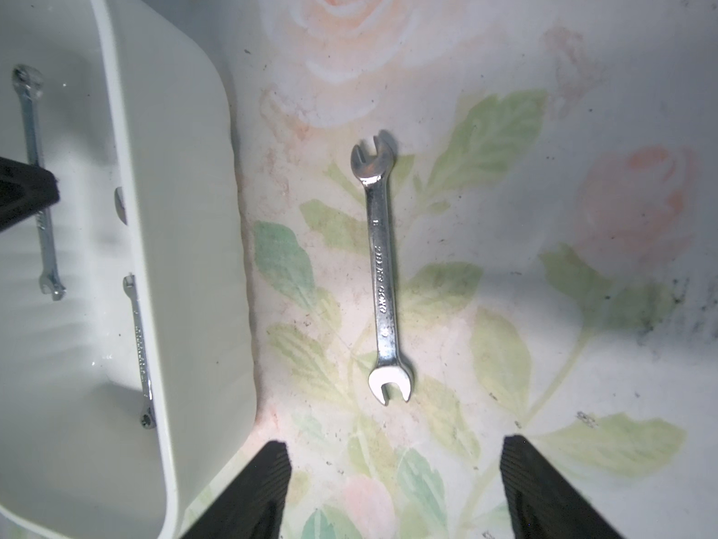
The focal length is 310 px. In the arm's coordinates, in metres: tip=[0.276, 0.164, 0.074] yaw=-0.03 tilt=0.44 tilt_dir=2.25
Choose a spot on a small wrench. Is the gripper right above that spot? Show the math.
Small wrench: pixel (372, 172)
Spot straight below the gripper: (423, 361)
Gap right in the image ≈ -0.026 m
Gap up in the image ≈ 0.087 m
Image right, in the arm's axes = (cos(yaw), sin(yaw)) = (cos(-0.03), sin(-0.03)) = (1.000, -0.030)
Image up, in the arm's axes = (-sin(yaw), cos(yaw)) = (0.030, 1.000)
Move = gap right · image right + gap up · image up = -0.026 · (1.000, -0.030) + 0.087 · (0.030, 1.000) = (-0.023, 0.088) m
New position = tip + move = (0.276, 0.164) + (-0.023, 0.088) = (0.253, 0.252) m
Length of the move = √((-0.023)² + 0.088²) = 0.091 m
Lined up (within 0.02 m)? 0.091 ≥ 0.02, so no
